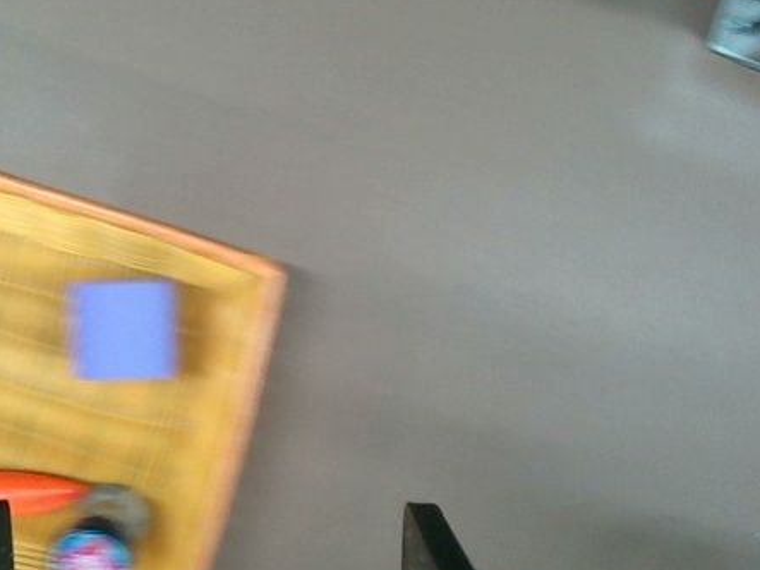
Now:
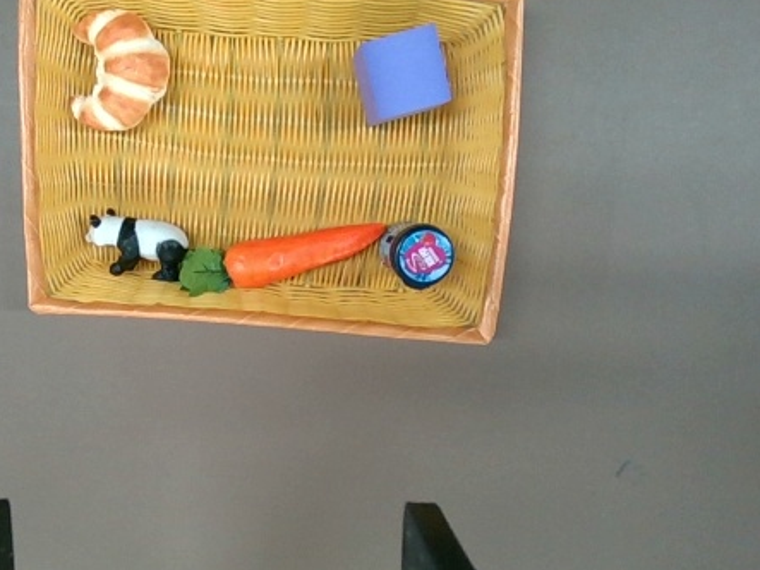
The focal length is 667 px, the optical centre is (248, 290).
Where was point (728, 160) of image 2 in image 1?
[506, 496]
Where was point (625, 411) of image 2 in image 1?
out of view
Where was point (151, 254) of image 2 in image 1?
out of view
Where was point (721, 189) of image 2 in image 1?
[493, 527]
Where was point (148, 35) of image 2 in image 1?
out of view
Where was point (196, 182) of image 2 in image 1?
out of view
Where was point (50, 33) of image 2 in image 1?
out of view
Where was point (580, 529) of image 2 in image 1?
out of view
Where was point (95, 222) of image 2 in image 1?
out of view
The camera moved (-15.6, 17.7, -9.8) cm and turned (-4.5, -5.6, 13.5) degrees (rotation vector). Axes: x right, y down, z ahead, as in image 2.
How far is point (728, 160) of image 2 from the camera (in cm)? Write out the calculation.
In image 1: (506, 496)
Lens distortion: small
Corrected for the turn = (506, 496) rotated by (4.5, 5.6, -13.5) degrees = (615, 374)
Parallax in y = 374 − 160 = 214 px
Pixels from centre = 374 − 290 = 84 px
Depth = (focal length × move down − pixels from centre × move ahead) ÷ parallax = (667 × 17.7 − 84 × (-9.8)) ÷ 214 = (11805.9 − (-823.2)) ÷ 214 = 12629.1 ÷ 214 = 59.0 cm
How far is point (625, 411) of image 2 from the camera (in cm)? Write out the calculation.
In image 1: out of view, so can't triangulate
Estimated depth ≈ 62.4 cm
